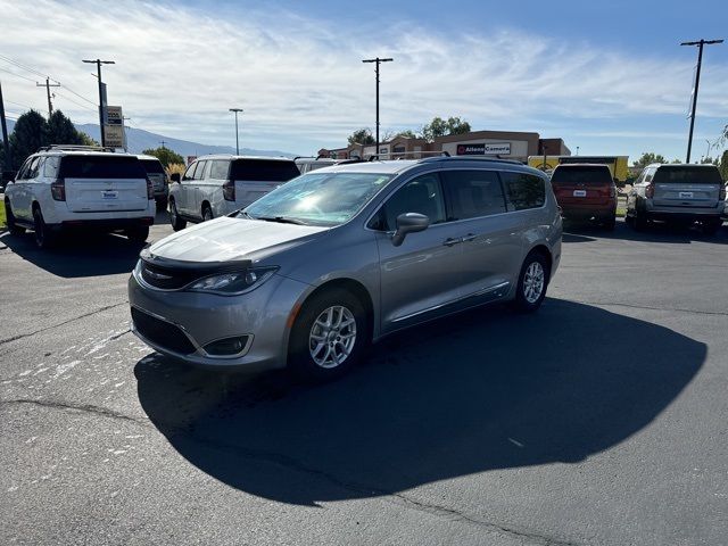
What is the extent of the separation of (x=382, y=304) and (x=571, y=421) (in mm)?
1717

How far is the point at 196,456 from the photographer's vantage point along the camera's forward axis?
3.42m

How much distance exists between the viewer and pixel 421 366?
490cm

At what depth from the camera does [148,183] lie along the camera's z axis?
36.8 feet

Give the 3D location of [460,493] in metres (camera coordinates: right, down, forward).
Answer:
(0.52, 1.18, 3.07)

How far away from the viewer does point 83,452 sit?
135 inches

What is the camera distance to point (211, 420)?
388cm

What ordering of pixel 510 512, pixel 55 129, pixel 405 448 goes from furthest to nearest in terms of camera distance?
1. pixel 55 129
2. pixel 405 448
3. pixel 510 512

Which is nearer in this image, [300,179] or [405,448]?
[405,448]

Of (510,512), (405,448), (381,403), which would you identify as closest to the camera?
(510,512)

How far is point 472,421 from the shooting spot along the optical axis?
3.89 m

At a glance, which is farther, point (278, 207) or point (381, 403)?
point (278, 207)

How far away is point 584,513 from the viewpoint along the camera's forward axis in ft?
9.43

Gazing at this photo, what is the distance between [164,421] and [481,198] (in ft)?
12.5

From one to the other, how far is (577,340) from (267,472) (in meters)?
3.66

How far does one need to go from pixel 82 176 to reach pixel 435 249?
7.97 meters

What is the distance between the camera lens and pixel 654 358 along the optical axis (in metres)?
5.19

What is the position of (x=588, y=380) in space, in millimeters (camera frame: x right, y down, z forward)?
(1828, 875, 4637)

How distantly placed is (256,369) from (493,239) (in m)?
3.02

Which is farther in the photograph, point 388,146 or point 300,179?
point 388,146

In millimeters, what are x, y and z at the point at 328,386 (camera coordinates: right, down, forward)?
(-280, 883, 4445)

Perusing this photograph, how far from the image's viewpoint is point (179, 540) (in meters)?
2.66

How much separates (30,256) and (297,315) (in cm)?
852
